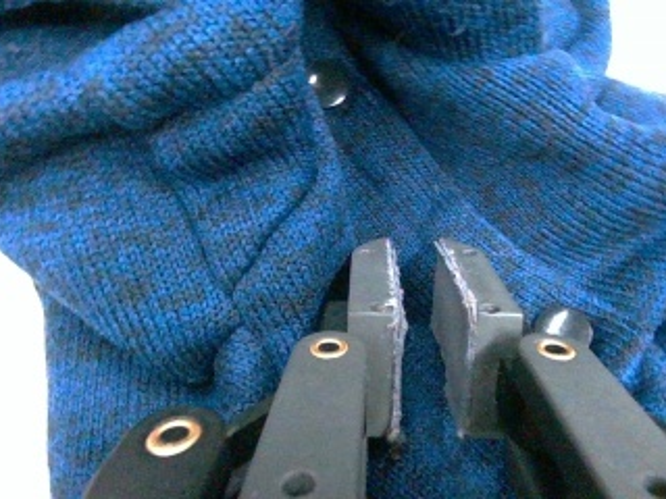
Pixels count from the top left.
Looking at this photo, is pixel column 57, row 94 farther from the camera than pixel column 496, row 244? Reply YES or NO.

NO

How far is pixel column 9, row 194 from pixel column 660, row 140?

5.2 in

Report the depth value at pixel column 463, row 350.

3.0 in

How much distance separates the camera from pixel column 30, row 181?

3.5 in

